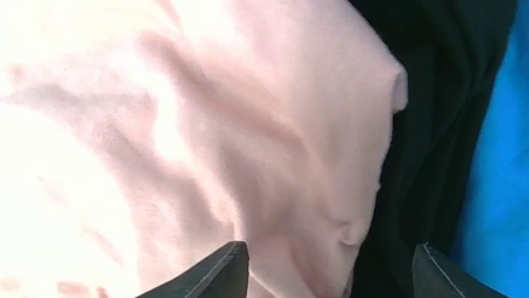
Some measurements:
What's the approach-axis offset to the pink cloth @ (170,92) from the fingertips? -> Around 54 mm forward.
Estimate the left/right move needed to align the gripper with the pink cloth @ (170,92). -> My estimate is 57 mm to the left.
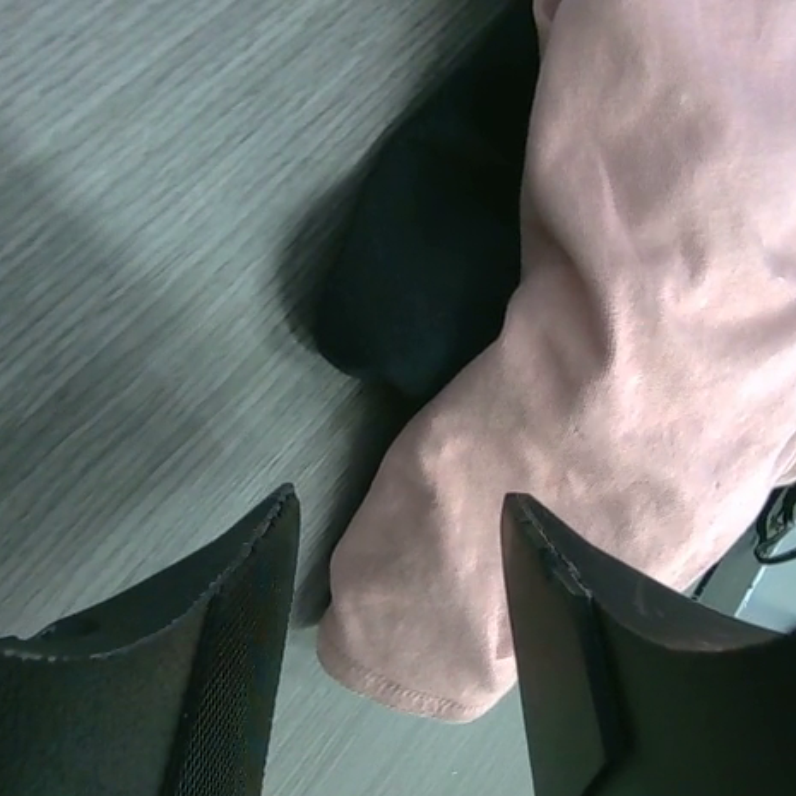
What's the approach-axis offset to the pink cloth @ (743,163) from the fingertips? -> Around 64 mm forward.
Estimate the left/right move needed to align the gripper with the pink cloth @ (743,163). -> My estimate is 80 mm to the right.
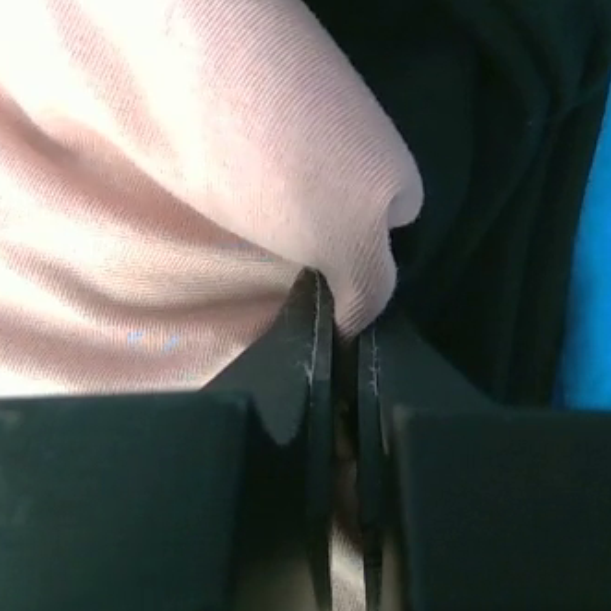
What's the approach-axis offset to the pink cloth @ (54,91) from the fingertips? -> Around 16 mm forward.
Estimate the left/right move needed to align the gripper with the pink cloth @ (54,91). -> My estimate is 53 mm to the left.
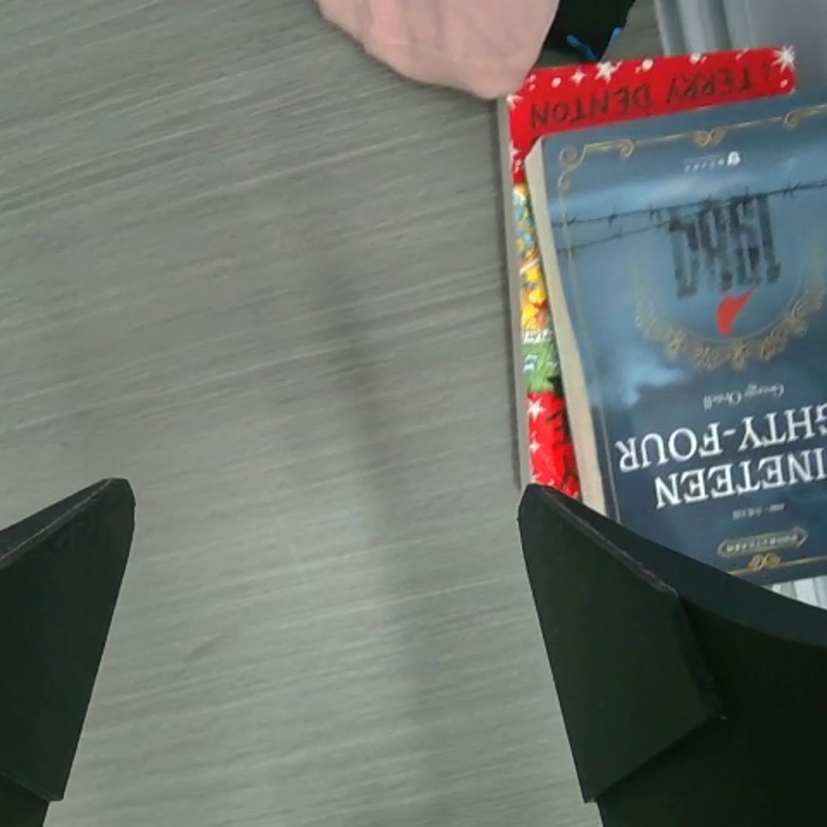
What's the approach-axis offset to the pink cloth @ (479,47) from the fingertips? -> Around 230 mm forward.
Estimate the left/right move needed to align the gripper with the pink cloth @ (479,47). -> My estimate is 65 mm to the right.
